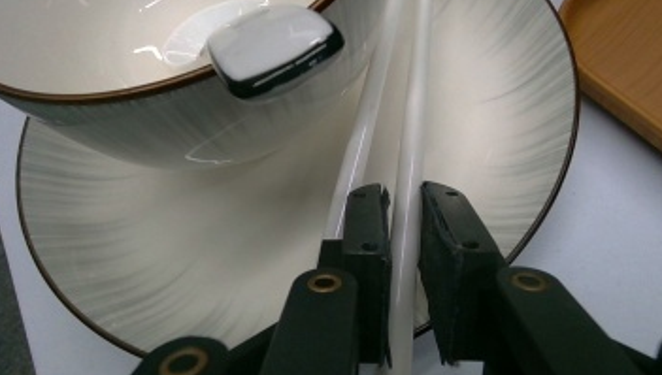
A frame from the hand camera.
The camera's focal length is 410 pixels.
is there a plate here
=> Yes.
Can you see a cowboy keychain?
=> No.
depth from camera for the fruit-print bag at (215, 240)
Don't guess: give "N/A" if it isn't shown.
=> N/A
